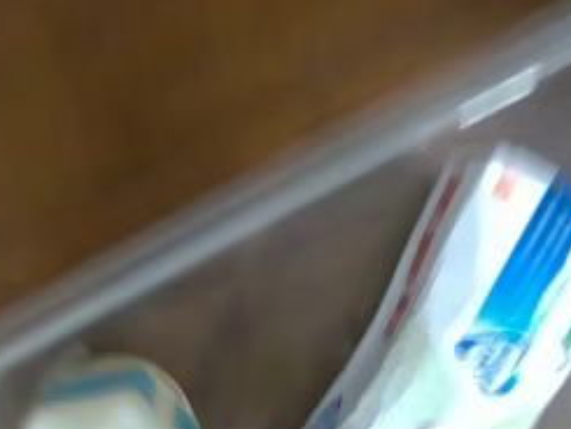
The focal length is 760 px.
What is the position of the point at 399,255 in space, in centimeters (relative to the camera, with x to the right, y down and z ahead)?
(3.1, 1.2, 21.8)

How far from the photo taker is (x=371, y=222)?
0.712 feet

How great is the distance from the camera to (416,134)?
0.721ft

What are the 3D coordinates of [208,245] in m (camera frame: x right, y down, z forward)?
(-0.022, 0.009, 0.210)

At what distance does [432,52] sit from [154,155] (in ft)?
0.271

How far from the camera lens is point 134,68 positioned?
209 millimetres

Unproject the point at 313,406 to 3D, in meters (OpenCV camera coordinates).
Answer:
(0.008, 0.054, 0.213)

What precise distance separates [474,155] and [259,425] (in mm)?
92

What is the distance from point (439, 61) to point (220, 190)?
71 millimetres

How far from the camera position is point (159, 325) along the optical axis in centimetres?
20.8

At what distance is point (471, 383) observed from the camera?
178 mm

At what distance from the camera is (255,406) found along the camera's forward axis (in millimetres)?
211

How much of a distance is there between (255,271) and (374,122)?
53mm

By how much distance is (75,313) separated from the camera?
0.204 metres

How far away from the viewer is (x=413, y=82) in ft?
0.722

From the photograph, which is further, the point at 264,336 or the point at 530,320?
the point at 264,336

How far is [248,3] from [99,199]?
0.068 metres

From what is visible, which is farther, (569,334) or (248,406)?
(248,406)

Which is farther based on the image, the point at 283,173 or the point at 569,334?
the point at 283,173

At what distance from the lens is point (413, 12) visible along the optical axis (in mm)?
221

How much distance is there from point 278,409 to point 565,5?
139 millimetres
